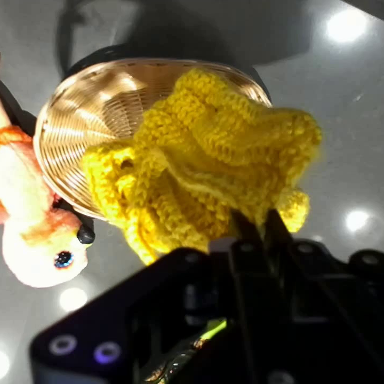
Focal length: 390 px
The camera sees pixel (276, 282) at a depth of 10.2 centimeters.
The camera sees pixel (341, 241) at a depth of 49.5 centimeters.
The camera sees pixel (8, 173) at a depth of 34.3 centimeters.
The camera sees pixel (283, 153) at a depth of 16.1 centimeters.
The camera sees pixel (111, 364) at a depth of 8.5 centimeters.
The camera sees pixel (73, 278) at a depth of 46.2 centimeters.
